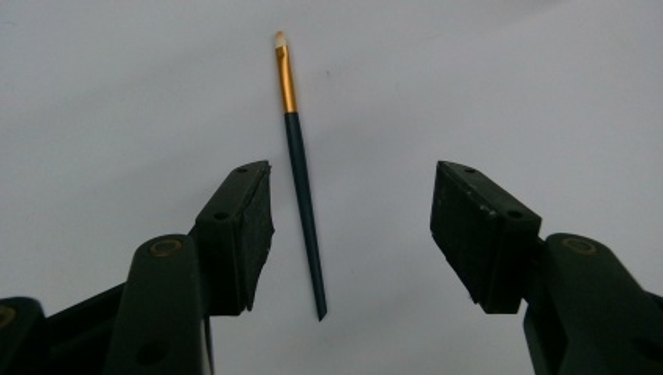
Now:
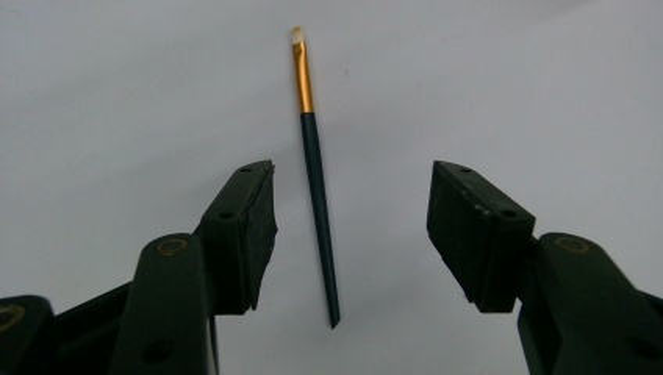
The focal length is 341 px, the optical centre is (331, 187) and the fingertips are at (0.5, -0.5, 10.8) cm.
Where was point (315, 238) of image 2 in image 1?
[301, 236]
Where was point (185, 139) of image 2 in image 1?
[178, 144]
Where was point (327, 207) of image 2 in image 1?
[313, 208]
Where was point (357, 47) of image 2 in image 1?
[337, 50]
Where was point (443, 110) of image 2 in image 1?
[427, 110]
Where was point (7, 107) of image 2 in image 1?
[8, 116]
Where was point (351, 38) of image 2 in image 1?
[331, 41]
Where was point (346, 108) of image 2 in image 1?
[330, 109]
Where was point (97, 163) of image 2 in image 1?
[94, 169]
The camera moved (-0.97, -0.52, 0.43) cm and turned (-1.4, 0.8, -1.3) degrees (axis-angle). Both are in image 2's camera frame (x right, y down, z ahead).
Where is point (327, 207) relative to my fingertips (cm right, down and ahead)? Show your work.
Match in image 1: (313, 208)
Lens distortion: small
With the camera's turn undone = (313, 208) rotated by (1.4, -0.8, 1.3) degrees = (308, 199)
Disparity in x = 308 − 327 = -19 px
Pixels from centre = 308 − 331 = -23 px
Depth = (focal length × move right − pixels from centre × move ahead) ÷ disparity = (341 × (-0.97) − (-23) × 0.43) ÷ (-19) = (-330.77 − (-9.89)) ÷ (-19) = -320.88 ÷ (-19) = 16.9 cm
Right of the camera = (x − centre x) × depth ÷ focal length = (327 − 331) × 16.9 ÷ 341 = -0.2 cm
Down from the camera = (y − centre y) × depth ÷ focal length = (207 − 187) × 16.9 ÷ 341 = 1.0 cm
From the fingertips = (right, down, depth) − fingertips = (-0.2, 1.0, 16.9) − (0.5, -0.5, 10.8) = (-0.7, 1.5, 6.1) cm
Is that point where the fingertips would close? no
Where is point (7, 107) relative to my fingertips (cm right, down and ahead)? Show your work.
Match in image 1: (8, 116)
Lens distortion: small
With the camera's turn undone = (8, 116) rotated by (1.4, -0.8, 1.3) degrees = (-1, 99)
Disparity in x = -1 − 7 = -8 px, too small to triangulate
Depth ≈ 15.9 cm
Right of the camera ≈ -15.3 cm
Down from the camera ≈ -3.8 cm
From the fingertips = (right, down, depth) − fingertips = (-15.3, -3.8, 15.9) − (0.5, -0.5, 10.8) = (-15.8, -3.3, 5.1) cm
Is that point where the fingertips would close? no
